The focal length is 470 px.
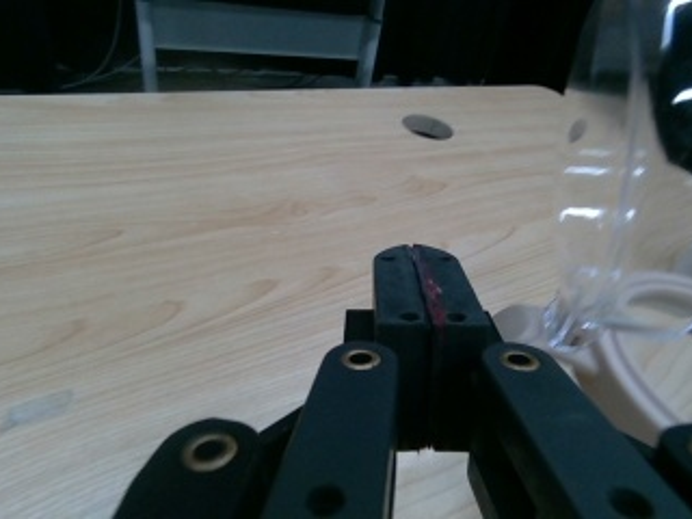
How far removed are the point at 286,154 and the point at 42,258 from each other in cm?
17.7

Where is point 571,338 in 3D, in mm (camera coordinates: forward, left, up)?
(121, -60, -21)

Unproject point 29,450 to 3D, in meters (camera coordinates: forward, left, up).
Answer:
(0.173, 0.114, -0.069)

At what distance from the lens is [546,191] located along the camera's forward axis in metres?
0.39

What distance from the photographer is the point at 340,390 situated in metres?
0.06

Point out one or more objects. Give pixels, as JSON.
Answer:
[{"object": "lid", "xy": [686, 163]}]

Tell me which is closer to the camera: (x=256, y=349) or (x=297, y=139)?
(x=256, y=349)

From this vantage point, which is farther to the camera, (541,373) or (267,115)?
(267,115)

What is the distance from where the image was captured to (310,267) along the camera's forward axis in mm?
270

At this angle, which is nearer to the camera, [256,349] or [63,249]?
[256,349]

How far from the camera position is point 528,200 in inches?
14.58

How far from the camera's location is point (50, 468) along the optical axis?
0.558 ft

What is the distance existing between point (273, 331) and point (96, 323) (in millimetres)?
80

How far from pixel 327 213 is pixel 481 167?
162mm

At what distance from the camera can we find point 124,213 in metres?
0.28

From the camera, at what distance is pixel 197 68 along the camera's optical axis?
1.66 meters

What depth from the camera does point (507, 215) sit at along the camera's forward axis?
13.71 inches

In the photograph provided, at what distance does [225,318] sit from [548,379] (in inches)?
7.43
